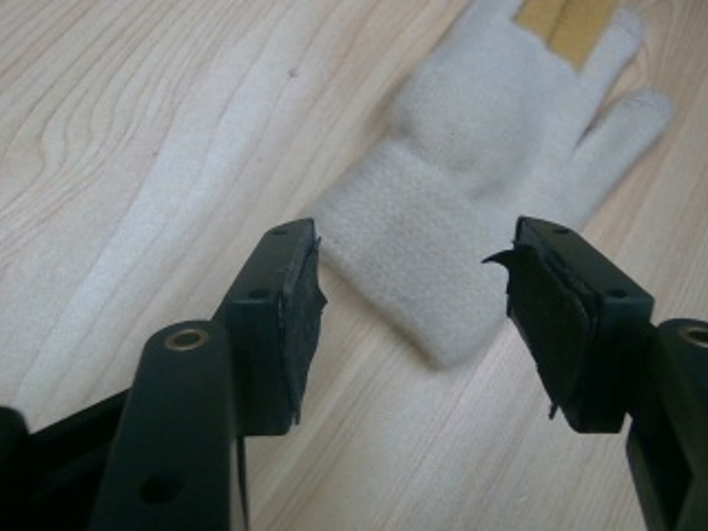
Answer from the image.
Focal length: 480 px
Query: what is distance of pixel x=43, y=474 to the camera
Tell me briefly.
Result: Maybe 7 centimeters.
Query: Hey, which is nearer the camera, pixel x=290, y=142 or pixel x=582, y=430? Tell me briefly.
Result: Pixel x=582, y=430 is nearer the lens.
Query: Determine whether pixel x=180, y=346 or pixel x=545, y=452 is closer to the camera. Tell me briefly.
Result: Pixel x=180, y=346 is the nearer one.
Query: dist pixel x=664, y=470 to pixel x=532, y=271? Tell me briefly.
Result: It comes to 4 centimeters.
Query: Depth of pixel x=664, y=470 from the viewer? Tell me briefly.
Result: Approximately 6 centimeters.
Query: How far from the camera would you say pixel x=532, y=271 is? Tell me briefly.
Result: The depth is 10 centimeters.
